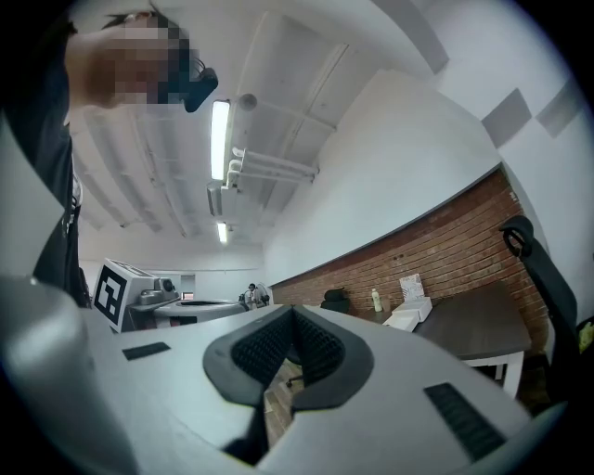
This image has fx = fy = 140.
The distance between the camera and the spot at pixel column 264, row 111 comes out to 1.59 m.
Comparing how far the spot at pixel column 398, row 238 and the spot at pixel column 270, row 276 are from the camera, the farther is the spot at pixel column 270, row 276.
The distance from the camera to the spot at pixel column 257, row 125 is 1.77 m.
